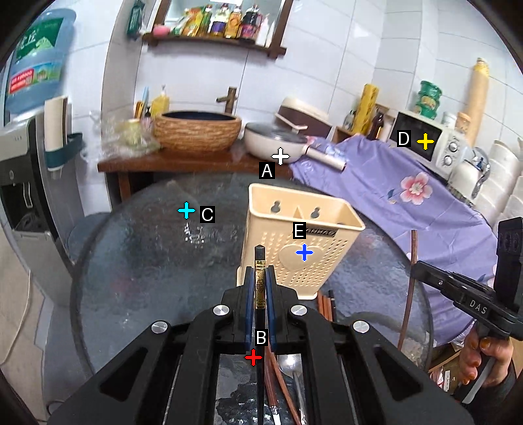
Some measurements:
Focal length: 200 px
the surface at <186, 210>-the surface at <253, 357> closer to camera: surface at <253, 357>
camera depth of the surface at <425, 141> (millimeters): 691
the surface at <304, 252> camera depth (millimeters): 239
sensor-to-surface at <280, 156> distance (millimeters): 787
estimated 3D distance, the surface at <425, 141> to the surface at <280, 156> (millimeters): 759
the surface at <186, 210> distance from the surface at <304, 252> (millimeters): 315
